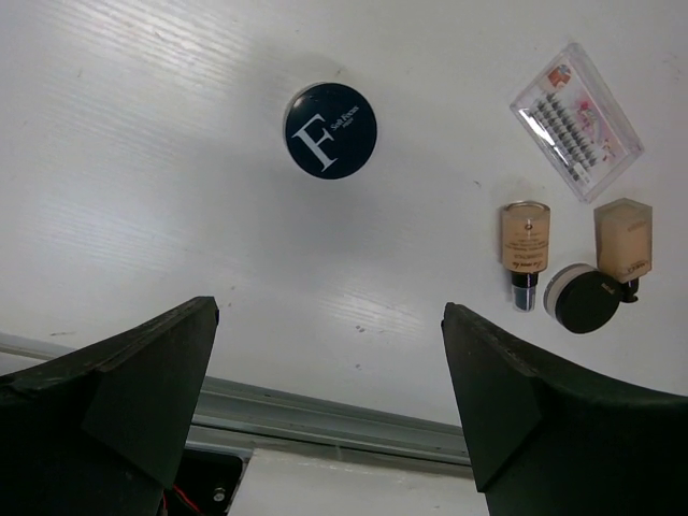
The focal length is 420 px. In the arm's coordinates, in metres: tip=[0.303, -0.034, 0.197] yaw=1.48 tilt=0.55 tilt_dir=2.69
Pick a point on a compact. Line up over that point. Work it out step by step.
Compact: pixel (582, 296)
Where the gripper would land: (284, 196)
Offset right in the picture ≈ 0.263 m
Offset up in the picture ≈ -0.096 m
Picture right, in the arm's axes = (cos(yaw), sin(yaw)) = (cos(1.48), sin(1.48)) = (0.091, 0.996)
Picture up, in the arm's axes = (-sin(yaw), cos(yaw)) = (-0.996, 0.091)
Move = offset right × picture right + offset up × picture up = 0.263 × (0.091, 0.996) + (-0.096) × (-0.996, 0.091) = (0.120, 0.253) m
New position = tip + move = (0.303, -0.034) + (0.120, 0.253) = (0.423, 0.219) m
Distance to move = √(0.120² + 0.253²) = 0.280 m
Lined up before moving (within 0.02 m)? 0.280 ≥ 0.02, so no
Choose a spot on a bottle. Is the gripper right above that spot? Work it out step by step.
Bottle: pixel (527, 217)
Where the gripper would land: (284, 196)
Offset right in the picture ≈ 0.187 m
Offset up in the picture ≈ -0.017 m
Picture right, in the arm's axes = (cos(yaw), sin(yaw)) = (cos(1.48), sin(1.48)) = (0.091, 0.996)
Picture up, in the arm's axes = (-sin(yaw), cos(yaw)) = (-0.996, 0.091)
Move = offset right × picture right + offset up × picture up = 0.187 × (0.091, 0.996) + (-0.017) × (-0.996, 0.091) = (0.034, 0.185) m
New position = tip + move = (0.303, -0.034) + (0.034, 0.185) = (0.337, 0.151) m
Distance to move = √(0.034² + 0.185²) = 0.188 m
Lined up (within 0.02 m)? 0.188 ≥ 0.02, so no
